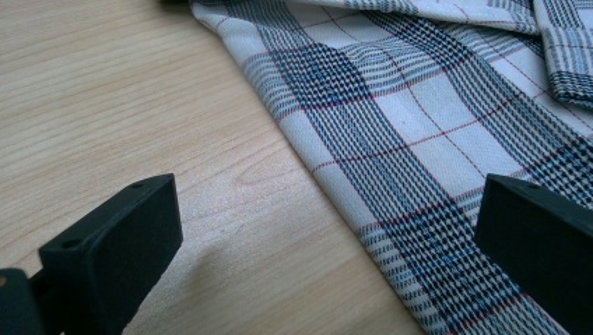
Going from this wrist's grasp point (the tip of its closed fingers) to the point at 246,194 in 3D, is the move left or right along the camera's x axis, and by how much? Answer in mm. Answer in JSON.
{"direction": "left", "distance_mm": 29}

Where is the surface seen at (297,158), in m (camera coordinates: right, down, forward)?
(0.000, -0.004, 0.128)

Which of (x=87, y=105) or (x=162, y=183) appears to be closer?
(x=162, y=183)

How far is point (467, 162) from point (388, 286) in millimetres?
63

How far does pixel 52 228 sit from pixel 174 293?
0.05 meters

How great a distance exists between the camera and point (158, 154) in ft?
0.41

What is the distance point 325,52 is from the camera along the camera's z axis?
0.15m

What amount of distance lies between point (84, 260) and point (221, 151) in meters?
0.08

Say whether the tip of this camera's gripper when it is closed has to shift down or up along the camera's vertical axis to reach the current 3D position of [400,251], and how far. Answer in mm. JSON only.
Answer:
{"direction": "down", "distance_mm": 22}

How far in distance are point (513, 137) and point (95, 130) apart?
183mm

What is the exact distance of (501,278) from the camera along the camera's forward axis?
4.03 inches

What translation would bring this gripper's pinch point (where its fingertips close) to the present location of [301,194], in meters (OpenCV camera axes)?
(-0.008, 0.003, 0.005)

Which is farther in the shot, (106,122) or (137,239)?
(106,122)

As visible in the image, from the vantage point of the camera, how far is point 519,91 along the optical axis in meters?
0.14

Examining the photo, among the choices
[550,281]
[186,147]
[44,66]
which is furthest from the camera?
[44,66]

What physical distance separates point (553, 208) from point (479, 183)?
6.2 centimetres

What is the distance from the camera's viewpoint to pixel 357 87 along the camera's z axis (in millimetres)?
140

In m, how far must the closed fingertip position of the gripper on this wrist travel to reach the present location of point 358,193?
0.01

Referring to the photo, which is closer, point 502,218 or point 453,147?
point 502,218

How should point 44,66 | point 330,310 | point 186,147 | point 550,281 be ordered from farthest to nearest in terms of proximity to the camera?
point 44,66 > point 186,147 > point 330,310 > point 550,281

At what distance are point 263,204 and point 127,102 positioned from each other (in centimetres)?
8.2

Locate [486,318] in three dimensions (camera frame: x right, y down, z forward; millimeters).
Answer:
(60, 48, 96)

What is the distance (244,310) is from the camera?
9.8 cm

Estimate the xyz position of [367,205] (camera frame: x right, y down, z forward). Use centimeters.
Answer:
(2.6, 1.4, 11.5)

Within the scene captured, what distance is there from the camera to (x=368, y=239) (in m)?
0.11

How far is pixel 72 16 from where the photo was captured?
0.557 ft

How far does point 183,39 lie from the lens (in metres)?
0.16
